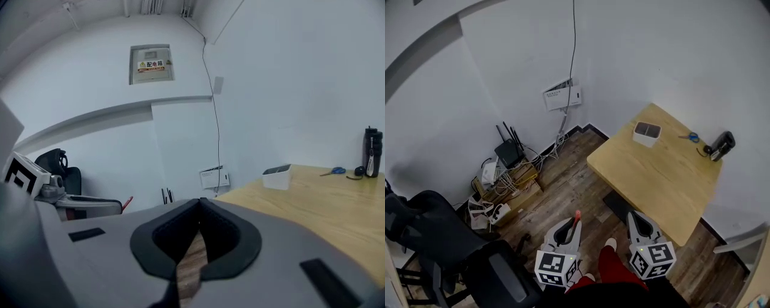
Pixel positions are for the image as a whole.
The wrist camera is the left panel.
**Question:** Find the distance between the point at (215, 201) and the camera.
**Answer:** It's about 10.0 cm away.

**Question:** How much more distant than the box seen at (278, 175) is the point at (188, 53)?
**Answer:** 60.9 cm farther.

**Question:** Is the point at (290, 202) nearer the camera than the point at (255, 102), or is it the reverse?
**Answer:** the point at (290, 202)

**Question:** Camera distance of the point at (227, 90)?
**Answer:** Looks like 94.0 cm.

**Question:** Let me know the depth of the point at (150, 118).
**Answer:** I'd say 102.6 cm.

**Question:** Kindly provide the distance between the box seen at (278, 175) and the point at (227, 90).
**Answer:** Just about 94.0 cm.

